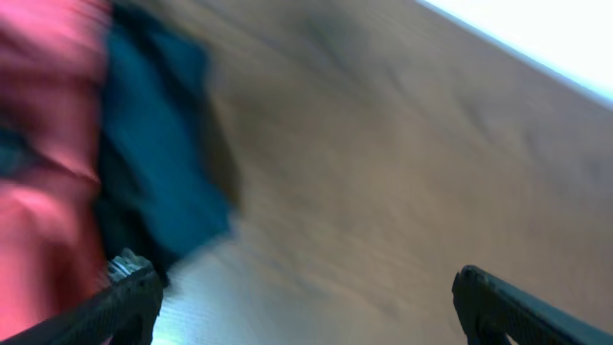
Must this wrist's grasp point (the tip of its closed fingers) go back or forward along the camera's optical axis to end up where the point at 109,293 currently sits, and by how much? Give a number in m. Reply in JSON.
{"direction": "back", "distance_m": 0.022}

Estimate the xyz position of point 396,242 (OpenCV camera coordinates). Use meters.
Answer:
(0.090, 0.072, 0.322)

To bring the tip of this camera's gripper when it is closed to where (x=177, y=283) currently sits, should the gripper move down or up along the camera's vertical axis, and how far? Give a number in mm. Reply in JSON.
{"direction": "down", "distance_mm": 61}

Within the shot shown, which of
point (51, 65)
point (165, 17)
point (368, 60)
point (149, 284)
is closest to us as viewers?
point (149, 284)

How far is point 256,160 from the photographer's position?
29.5 centimetres

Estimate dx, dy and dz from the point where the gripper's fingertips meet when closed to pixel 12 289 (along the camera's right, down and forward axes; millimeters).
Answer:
(-122, 15, 33)

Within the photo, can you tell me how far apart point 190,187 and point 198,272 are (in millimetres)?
98

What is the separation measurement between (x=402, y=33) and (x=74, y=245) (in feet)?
1.159

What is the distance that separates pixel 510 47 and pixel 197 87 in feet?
1.232

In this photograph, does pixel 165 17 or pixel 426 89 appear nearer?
pixel 165 17

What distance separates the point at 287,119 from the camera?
30.6 cm

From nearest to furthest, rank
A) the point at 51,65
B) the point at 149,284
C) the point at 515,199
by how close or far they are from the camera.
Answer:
1. the point at 149,284
2. the point at 51,65
3. the point at 515,199

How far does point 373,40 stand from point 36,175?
1.022 feet

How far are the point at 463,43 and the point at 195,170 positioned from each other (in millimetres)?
338

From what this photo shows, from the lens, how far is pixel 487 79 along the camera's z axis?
0.371 meters

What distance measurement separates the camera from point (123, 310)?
0.249ft

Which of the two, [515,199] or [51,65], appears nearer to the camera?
[51,65]

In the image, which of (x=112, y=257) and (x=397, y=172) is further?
(x=397, y=172)

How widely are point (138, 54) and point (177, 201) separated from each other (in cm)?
10.2

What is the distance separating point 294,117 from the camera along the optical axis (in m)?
0.308

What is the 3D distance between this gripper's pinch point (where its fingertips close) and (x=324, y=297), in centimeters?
22.1

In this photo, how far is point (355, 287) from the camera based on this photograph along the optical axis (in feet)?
1.008

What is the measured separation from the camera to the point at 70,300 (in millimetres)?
148

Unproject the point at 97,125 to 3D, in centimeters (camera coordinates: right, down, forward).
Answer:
(-12.6, -2.9, 18.4)

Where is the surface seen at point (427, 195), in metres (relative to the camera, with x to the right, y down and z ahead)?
(0.128, 0.025, 0.336)

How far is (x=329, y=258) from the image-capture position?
0.303 metres

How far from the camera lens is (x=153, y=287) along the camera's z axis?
0.300ft
